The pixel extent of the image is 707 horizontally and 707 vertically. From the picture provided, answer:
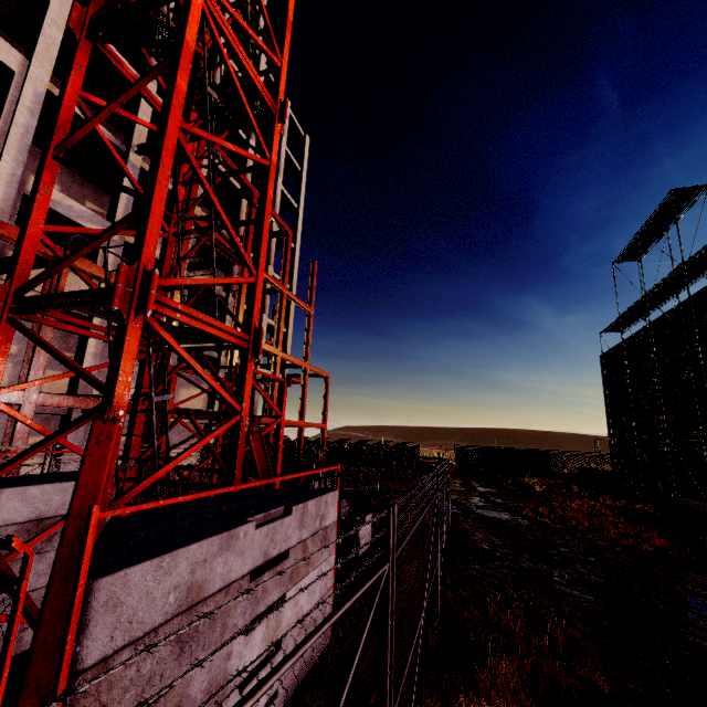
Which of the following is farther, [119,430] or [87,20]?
[87,20]

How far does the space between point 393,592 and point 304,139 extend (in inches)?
1554

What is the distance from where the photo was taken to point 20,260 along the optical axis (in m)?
5.00

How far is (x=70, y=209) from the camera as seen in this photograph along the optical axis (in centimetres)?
1391

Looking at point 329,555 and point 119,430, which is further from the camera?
point 329,555

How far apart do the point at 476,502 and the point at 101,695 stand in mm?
19866

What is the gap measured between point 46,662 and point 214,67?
1083 cm

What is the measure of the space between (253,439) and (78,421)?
2582mm

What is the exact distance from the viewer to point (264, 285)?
89.0 ft

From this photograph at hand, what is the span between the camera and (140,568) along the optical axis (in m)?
2.54

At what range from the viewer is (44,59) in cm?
1306

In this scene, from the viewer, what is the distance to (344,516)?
10023mm

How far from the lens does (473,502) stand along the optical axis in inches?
757

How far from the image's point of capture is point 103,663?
227 centimetres

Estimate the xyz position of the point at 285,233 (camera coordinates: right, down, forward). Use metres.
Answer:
(-4.37, -7.71, 22.75)

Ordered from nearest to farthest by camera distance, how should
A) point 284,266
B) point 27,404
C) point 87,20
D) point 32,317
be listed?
1. point 32,317
2. point 87,20
3. point 27,404
4. point 284,266

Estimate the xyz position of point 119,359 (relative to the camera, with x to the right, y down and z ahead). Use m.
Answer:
(-2.60, 0.07, 3.94)

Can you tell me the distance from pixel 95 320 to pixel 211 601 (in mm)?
15182

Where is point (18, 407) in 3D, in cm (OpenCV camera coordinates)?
(-865, 138, 912)

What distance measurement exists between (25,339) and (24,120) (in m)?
8.82

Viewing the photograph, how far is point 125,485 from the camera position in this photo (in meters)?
6.43

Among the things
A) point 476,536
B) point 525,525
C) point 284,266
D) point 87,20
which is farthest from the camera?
point 284,266

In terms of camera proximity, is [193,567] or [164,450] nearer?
[193,567]
